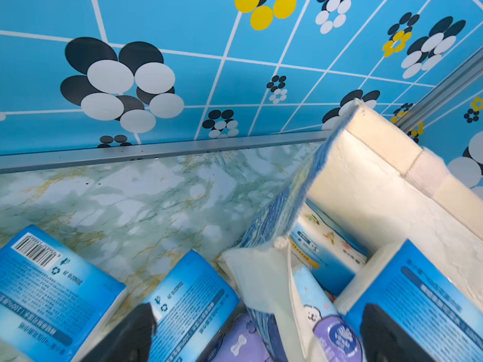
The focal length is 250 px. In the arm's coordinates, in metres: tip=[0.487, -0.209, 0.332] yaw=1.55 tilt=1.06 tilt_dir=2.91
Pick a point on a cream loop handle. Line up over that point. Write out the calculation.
Cream loop handle: pixel (295, 314)
Going straight down, the gripper lands at: (180, 334)
Offset right in the picture ≈ 0.055 m
Offset up in the picture ≈ 0.007 m
Picture right, in the arm's axes = (cos(yaw), sin(yaw)) = (cos(1.55), sin(1.55)) = (0.021, 1.000)
Picture up, in the arm's axes = (-sin(yaw), cos(yaw)) = (-1.000, 0.021)
Move = offset right × picture right + offset up × picture up = 0.055 × (0.021, 1.000) + 0.007 × (-1.000, 0.021) = (-0.006, 0.055) m
Target = tip + move = (0.487, -0.209) + (-0.006, 0.055) = (0.481, -0.154) m
Distance to move = √((-0.006)² + 0.055²) = 0.055 m
Lined up before the move (within 0.02 m)? 0.055 ≥ 0.02, so no
